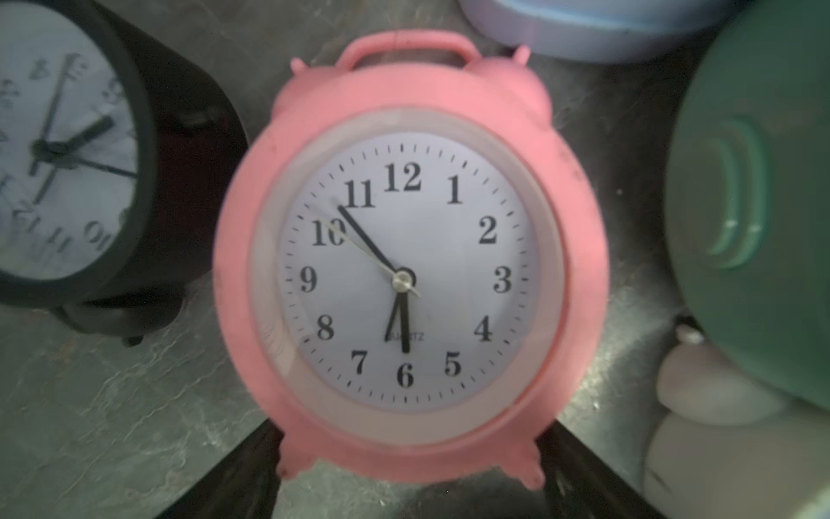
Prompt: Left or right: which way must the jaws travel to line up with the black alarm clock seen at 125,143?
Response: left

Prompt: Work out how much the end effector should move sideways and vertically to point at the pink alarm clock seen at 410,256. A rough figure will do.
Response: 0 centimeters left, 5 centimeters up

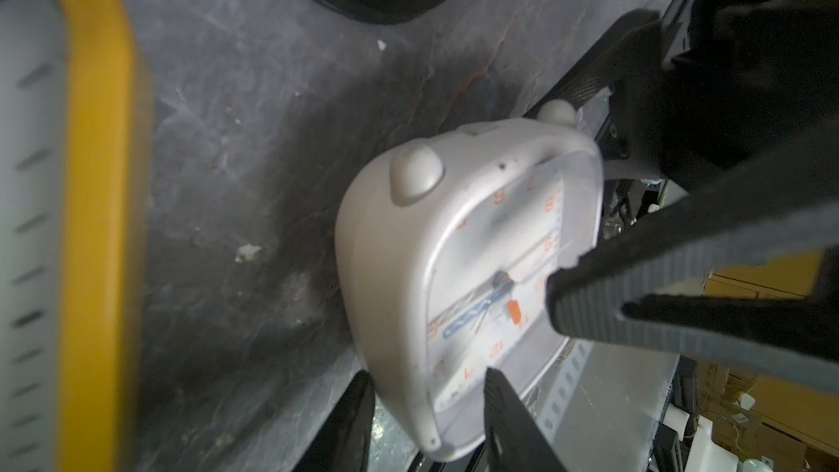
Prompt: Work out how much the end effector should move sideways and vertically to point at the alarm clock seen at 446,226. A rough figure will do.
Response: 0 centimeters right, 5 centimeters up

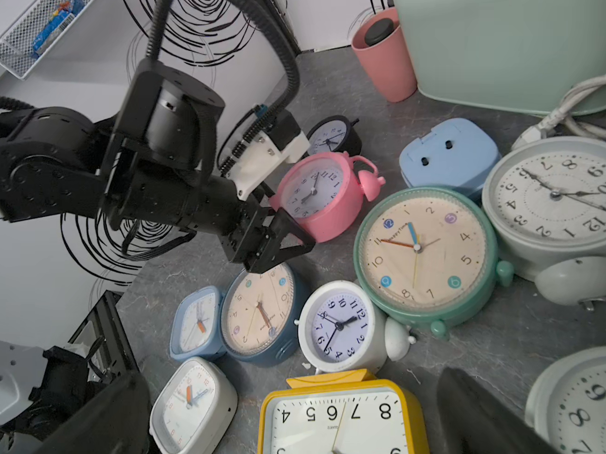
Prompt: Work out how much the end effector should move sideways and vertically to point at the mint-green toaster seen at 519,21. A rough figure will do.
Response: 20 centimeters right, 10 centimeters up

